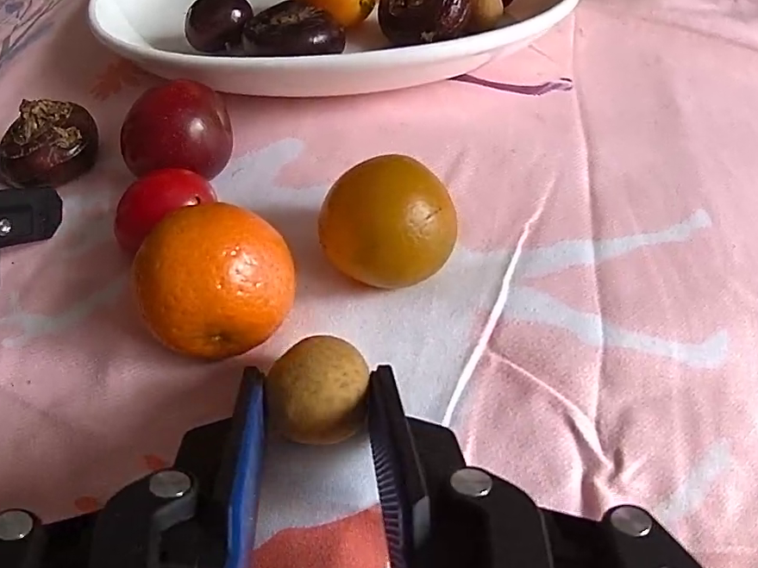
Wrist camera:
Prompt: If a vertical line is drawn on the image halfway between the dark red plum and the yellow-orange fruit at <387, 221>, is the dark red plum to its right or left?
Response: left

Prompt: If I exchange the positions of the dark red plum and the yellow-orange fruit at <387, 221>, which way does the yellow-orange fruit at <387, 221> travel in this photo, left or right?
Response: left

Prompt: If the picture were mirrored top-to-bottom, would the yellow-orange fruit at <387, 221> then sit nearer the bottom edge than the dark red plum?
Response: no

